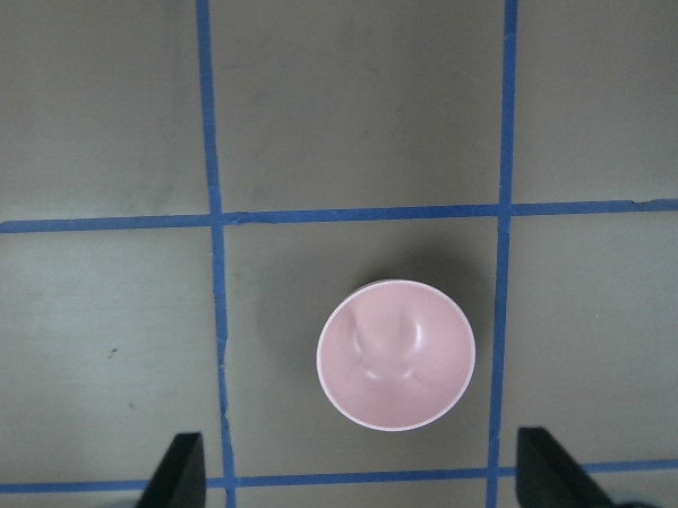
- claw tip to the bowl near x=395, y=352 distance (centimeters): 29
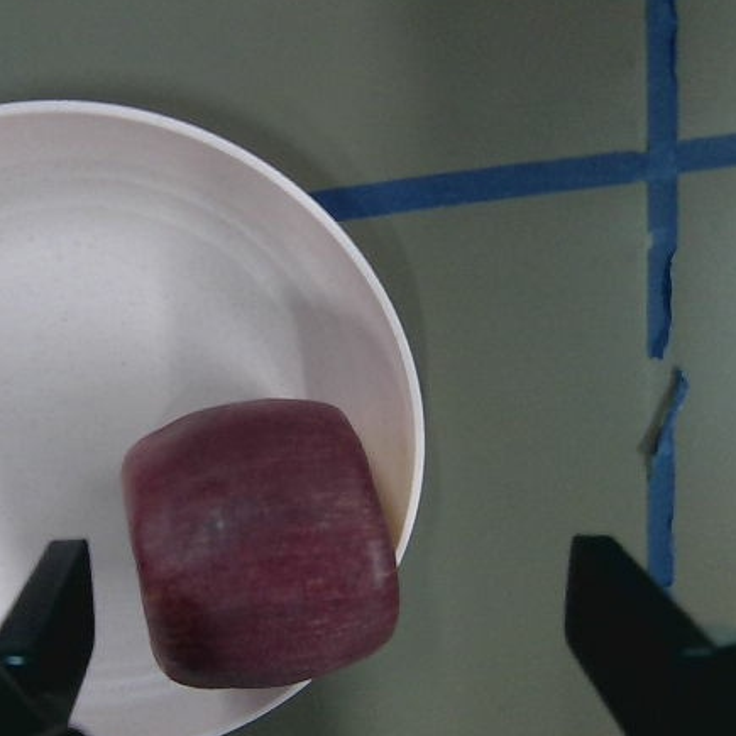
- claw tip to the apple near x=261, y=538 distance (centimeters): 3
